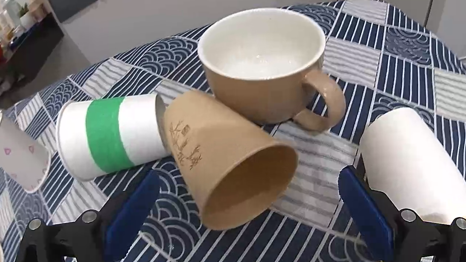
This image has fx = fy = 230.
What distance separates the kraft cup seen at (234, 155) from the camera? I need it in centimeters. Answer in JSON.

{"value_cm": 10.6}

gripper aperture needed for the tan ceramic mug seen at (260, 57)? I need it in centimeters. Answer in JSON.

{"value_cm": 8.3}

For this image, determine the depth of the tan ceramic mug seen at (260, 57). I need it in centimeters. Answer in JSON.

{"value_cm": 20.7}

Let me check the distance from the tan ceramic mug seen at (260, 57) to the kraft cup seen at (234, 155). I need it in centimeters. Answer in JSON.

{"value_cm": 12.4}

